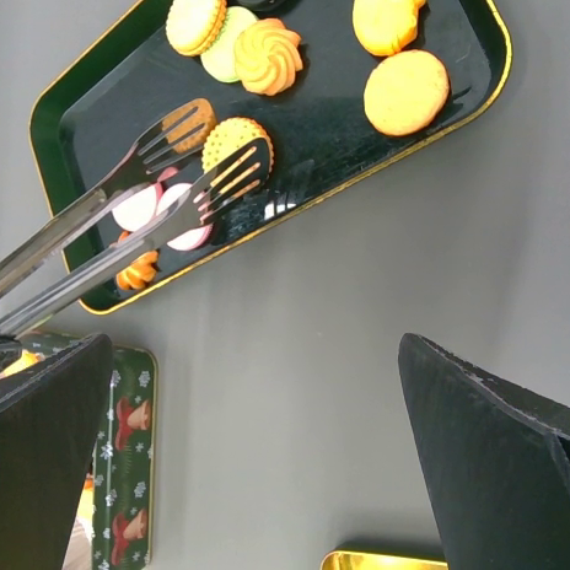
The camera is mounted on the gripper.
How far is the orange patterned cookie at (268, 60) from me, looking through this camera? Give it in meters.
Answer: 0.275 meters
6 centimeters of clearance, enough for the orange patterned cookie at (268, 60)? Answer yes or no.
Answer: yes
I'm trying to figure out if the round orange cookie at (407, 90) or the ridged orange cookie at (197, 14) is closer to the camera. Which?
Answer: the round orange cookie
